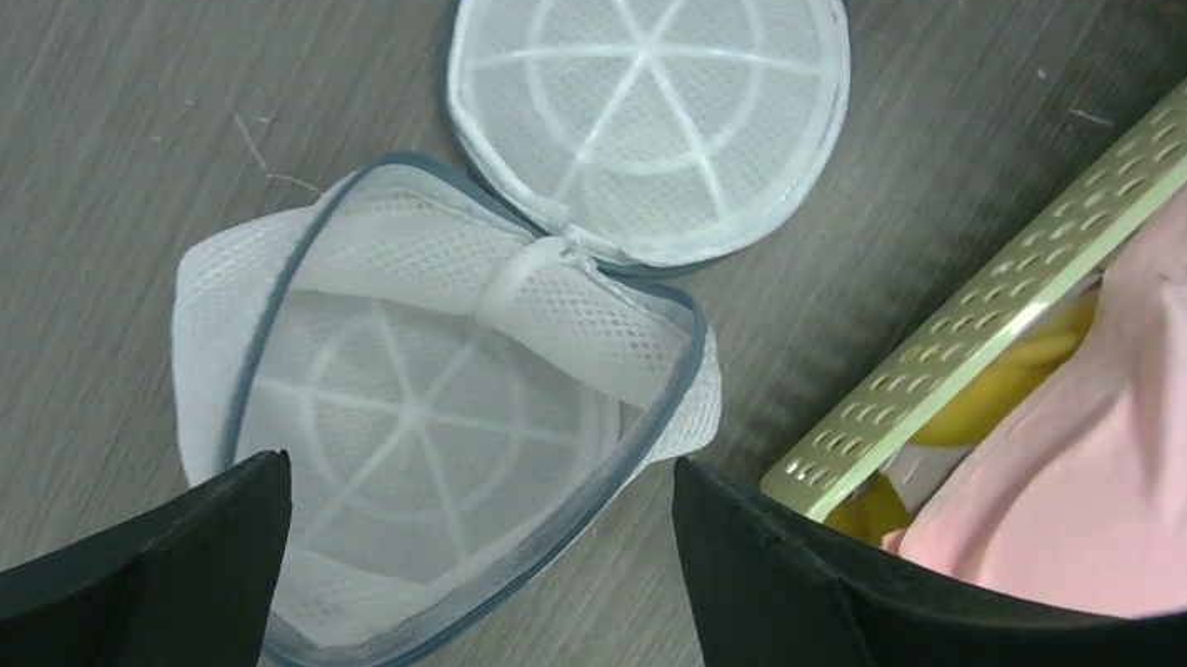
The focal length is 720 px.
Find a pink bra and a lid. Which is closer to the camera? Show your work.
Pink bra: pixel (1059, 522), depth ≈ 22.1 cm
Lid: pixel (646, 89), depth ≈ 27.0 cm
Depths: 22.1 < 27.0
Closer: pink bra
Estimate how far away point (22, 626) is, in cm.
6.4
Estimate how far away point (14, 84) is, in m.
0.320
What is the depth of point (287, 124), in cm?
30.8
